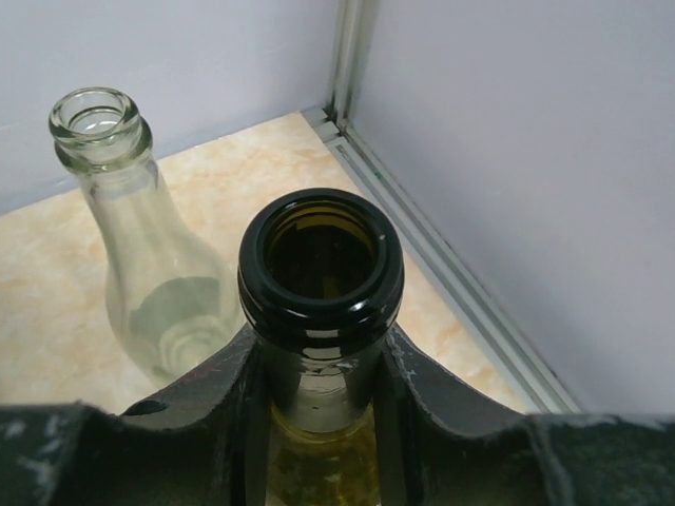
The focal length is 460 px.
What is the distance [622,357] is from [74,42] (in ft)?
1.802

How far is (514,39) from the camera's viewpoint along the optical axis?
14.13 inches

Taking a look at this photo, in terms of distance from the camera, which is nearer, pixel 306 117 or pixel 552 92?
pixel 552 92

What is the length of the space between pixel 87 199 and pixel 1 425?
16.1cm

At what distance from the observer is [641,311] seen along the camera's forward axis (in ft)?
1.195

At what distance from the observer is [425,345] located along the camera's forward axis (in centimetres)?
44.6

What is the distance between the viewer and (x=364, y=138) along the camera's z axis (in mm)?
614

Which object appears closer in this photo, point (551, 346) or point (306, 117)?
point (551, 346)

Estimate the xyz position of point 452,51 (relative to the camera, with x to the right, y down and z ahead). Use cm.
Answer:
(10.6, -18.6, 41.9)

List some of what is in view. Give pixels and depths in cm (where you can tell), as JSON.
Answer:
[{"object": "upright dark green wine bottle", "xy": [322, 264], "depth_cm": 11.3}, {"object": "metal rail", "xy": [440, 264], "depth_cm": 52.3}, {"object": "empty clear glass bottle", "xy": [135, 274]}]

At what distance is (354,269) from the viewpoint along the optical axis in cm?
11.1

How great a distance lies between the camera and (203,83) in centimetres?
48.8

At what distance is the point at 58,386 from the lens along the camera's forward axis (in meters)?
0.386

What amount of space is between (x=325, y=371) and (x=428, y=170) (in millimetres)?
465

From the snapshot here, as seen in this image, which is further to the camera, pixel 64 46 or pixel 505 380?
pixel 505 380

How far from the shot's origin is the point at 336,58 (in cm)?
55.5

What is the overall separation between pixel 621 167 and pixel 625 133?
25 mm

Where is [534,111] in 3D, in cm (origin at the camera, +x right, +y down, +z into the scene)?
(16.1, -11.6, 37.2)
